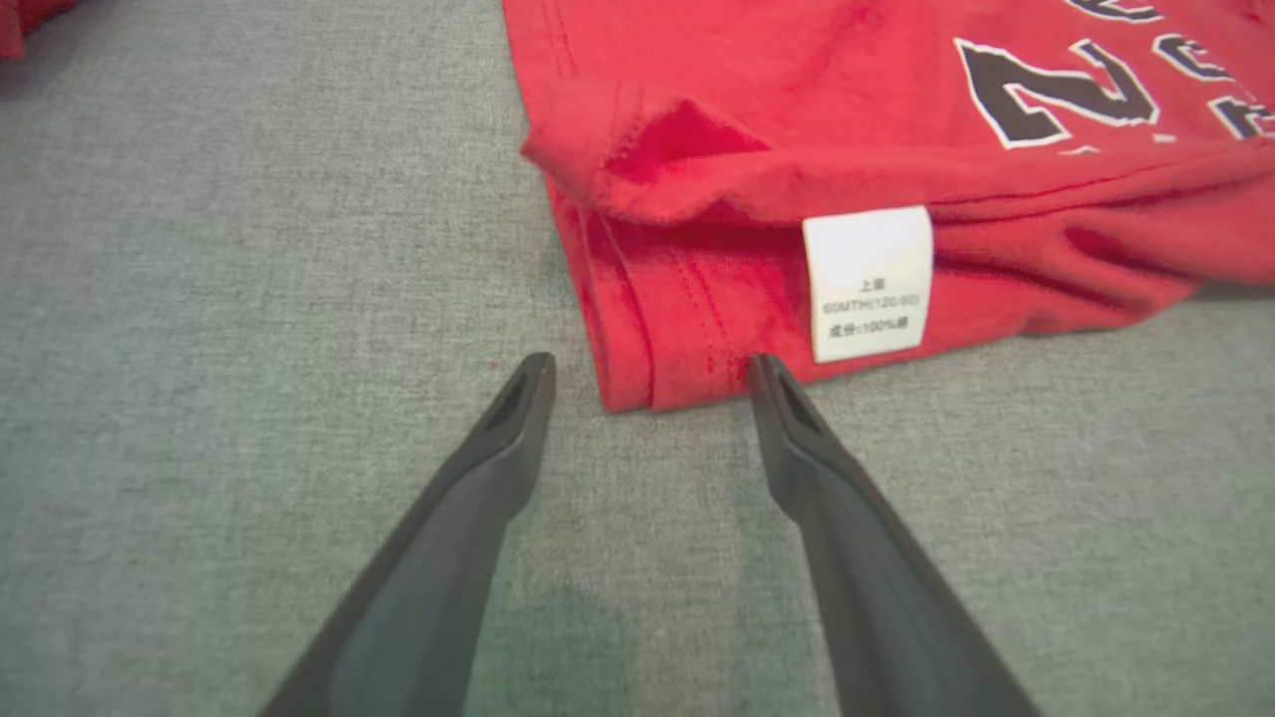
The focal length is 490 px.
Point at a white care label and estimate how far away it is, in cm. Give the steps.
Position in the image: (867, 284)
Edge pixels: (866, 212), (877, 355)
Apparent size = √((877 - 866)² + (355 - 212)²) = 143 px
Actual size ≈ 3.1 cm
Distance from the camera = focal length · actual size / apparent size = 490 · 3.1 / 143 = 10.6 cm
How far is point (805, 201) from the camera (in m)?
0.103
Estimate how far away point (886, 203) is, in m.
0.105
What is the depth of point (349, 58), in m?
0.140
